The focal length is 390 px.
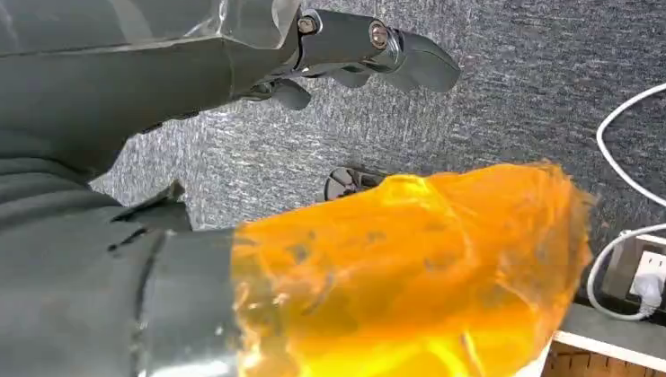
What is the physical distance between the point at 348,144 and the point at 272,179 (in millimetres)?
180

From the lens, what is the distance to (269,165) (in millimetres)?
773

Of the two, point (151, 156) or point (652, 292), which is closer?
point (652, 292)

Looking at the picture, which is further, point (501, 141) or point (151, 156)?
point (151, 156)

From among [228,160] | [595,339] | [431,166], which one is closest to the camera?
[595,339]

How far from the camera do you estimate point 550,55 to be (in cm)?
52.9

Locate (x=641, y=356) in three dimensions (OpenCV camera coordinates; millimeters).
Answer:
(380, 208, 451)

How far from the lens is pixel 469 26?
0.567 m

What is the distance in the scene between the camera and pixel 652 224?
517 mm

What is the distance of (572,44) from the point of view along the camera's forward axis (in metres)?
0.515

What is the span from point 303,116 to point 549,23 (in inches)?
16.70

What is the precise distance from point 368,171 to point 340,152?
65 millimetres

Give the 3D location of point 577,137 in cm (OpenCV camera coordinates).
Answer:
(35.6, -7.4, 53.5)

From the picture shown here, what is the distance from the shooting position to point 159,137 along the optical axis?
0.875 m

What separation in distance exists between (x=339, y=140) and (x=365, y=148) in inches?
2.04

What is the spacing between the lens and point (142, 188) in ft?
3.047

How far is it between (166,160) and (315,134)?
1.240ft

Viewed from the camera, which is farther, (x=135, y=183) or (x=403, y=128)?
(x=135, y=183)

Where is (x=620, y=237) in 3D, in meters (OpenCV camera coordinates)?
(0.417, 0.071, 0.530)

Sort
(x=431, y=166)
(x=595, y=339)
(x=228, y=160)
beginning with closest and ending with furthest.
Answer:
(x=595, y=339), (x=431, y=166), (x=228, y=160)

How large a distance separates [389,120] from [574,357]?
47.8cm

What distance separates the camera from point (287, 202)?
0.774m

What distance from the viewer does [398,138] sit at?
0.651 metres
